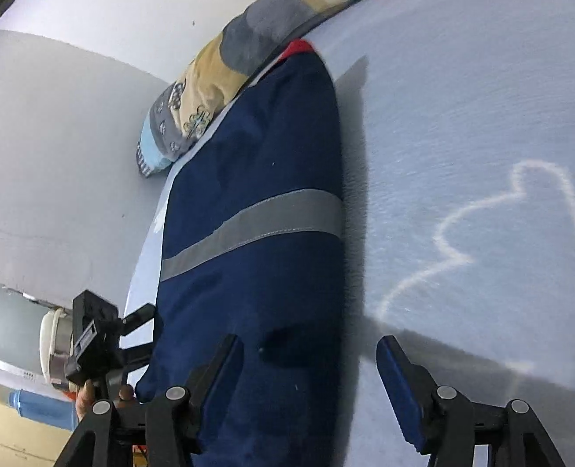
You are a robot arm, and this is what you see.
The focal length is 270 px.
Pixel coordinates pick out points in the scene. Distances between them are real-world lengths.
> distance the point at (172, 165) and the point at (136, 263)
approx 35.6 centimeters
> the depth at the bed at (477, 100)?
It's roughly 11.7 centimeters from the lens.
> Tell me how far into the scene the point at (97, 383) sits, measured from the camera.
Close to 21.2 centimeters.
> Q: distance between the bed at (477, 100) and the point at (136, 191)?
Close to 96.8 centimeters.
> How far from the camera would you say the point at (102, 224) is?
The point at (102, 224) sits about 74.5 centimeters away.
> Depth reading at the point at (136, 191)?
Maybe 84.2 centimeters.
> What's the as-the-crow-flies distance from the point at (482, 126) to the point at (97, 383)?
The distance is about 40.0 centimeters.
